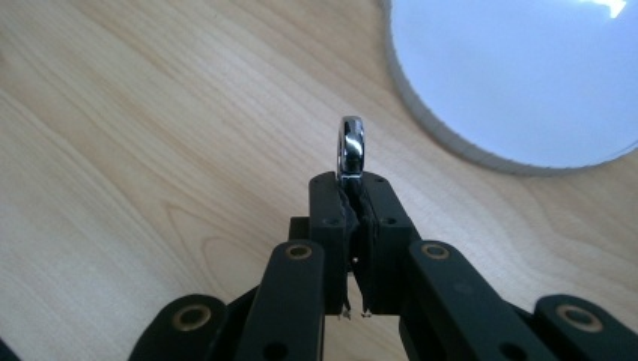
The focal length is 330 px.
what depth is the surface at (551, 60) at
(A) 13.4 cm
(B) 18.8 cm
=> (B) 18.8 cm
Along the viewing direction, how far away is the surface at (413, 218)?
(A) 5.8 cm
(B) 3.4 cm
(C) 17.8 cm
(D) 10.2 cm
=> (C) 17.8 cm
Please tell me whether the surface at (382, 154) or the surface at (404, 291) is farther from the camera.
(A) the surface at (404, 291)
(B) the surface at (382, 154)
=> (B) the surface at (382, 154)
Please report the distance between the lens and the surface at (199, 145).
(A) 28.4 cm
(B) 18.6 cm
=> (B) 18.6 cm
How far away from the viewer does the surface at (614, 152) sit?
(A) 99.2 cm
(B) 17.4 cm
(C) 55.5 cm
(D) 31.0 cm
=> (B) 17.4 cm
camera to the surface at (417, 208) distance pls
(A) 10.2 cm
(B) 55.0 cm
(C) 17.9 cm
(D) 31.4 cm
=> (C) 17.9 cm
